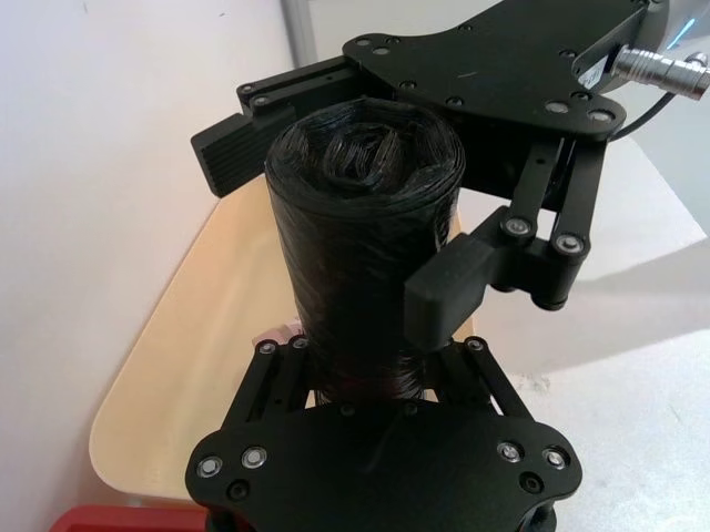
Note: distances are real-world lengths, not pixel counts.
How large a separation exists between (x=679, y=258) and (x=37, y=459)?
569mm

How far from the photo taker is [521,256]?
3.44 inches

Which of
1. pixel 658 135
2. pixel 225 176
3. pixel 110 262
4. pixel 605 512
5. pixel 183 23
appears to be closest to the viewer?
pixel 225 176

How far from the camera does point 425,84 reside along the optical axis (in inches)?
4.63

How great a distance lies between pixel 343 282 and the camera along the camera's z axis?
0.364ft

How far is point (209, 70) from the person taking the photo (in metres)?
0.44

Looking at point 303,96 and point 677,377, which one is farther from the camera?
point 677,377

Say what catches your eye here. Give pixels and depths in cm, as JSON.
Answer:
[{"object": "garbage bag", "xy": [361, 233], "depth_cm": 9.8}]

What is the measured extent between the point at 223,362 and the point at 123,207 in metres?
0.15

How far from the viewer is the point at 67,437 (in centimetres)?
28.2

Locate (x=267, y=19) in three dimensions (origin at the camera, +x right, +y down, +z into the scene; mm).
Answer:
(-116, -337, 588)

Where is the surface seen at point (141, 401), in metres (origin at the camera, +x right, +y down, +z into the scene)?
(-0.146, 0.093, 0.299)

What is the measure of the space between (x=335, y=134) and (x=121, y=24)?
28.9 cm

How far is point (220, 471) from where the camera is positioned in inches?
4.05

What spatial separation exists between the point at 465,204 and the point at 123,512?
0.46 metres

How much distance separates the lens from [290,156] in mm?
109

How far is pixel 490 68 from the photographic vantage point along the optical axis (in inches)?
4.76

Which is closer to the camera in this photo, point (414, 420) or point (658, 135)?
point (414, 420)
